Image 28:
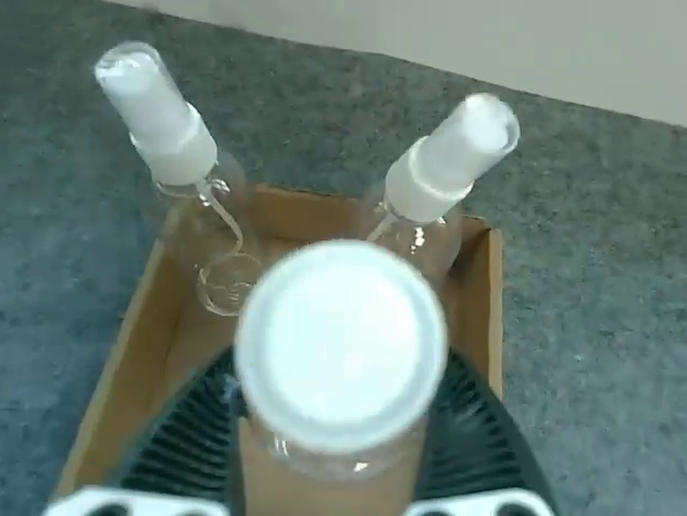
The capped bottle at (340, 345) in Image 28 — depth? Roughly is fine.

89 mm from the camera.

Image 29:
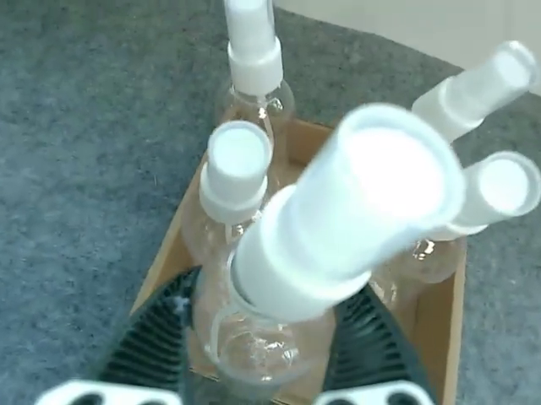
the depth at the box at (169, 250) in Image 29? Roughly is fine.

Maybe 194 mm.

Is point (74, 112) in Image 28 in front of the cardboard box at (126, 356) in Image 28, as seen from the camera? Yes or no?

no

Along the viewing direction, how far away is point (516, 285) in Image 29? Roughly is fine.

It's about 245 mm away.

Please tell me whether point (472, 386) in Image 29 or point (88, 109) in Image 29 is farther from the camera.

Point (88, 109) in Image 29 is further.

